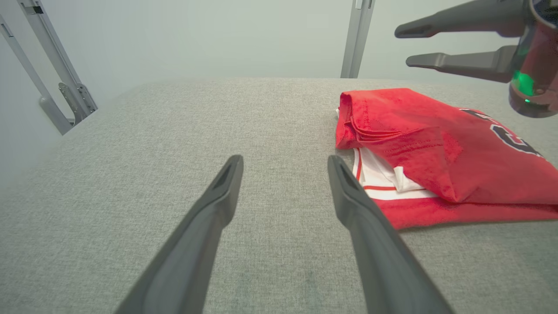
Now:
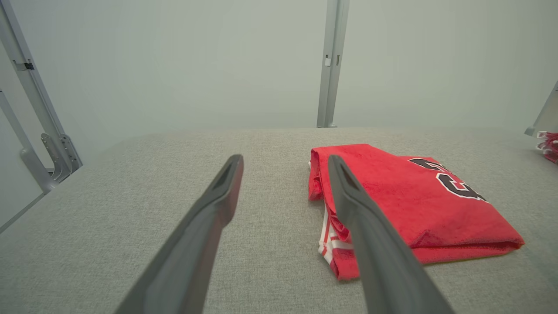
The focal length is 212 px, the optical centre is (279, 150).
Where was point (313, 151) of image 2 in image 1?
[343, 95]
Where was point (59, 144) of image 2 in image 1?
[76, 93]
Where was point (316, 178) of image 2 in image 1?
[347, 123]
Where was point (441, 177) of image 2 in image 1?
[496, 129]
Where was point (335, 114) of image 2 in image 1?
[362, 68]
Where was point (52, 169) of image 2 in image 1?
[73, 119]
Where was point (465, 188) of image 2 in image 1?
[523, 143]
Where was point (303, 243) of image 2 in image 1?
[330, 192]
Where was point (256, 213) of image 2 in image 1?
[277, 159]
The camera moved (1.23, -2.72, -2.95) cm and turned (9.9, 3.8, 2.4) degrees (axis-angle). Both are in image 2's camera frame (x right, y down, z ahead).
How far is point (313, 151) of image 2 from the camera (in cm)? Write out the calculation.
In image 1: (343, 95)
Lens distortion: small
Corrected for the turn = (343, 95) rotated by (-9.9, -3.8, -2.4) degrees = (325, 131)
Shift in y = 131 − 151 = -20 px
Pixels from centre = 131 − 150 = -19 px
Depth = (focal length × move down − pixels from centre × move ahead) ÷ shift = (212 × (-2.72) − (-19) × (-2.95)) ÷ (-20) = (-576.64 − 56.05) ÷ (-20) = -632.69 ÷ (-20) = 31.6 cm
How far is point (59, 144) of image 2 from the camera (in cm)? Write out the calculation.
In image 1: (76, 93)
Lens distortion: too large to triangulate
Depth ≈ 79.1 cm
